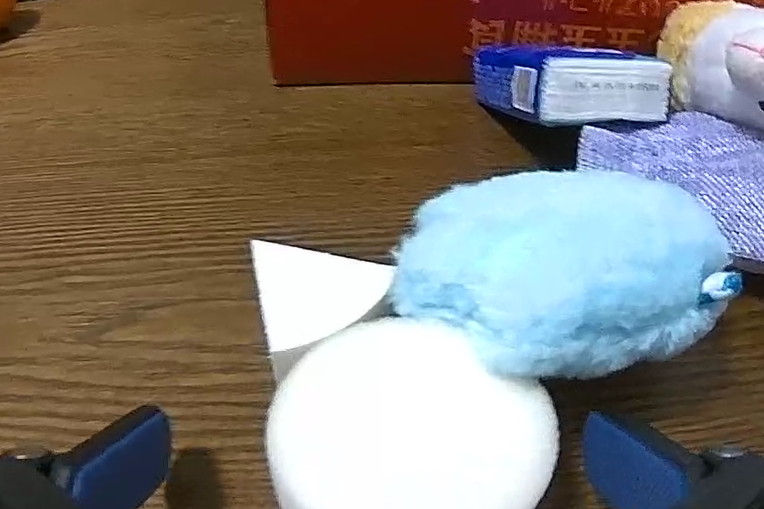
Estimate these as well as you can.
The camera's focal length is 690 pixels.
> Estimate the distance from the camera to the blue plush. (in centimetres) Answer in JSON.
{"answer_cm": 13.6}
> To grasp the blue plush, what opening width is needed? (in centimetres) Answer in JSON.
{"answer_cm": 4.7}
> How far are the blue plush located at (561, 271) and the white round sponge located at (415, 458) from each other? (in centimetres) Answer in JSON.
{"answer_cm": 4.8}
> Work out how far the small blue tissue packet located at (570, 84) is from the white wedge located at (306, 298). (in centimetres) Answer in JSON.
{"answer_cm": 11.8}
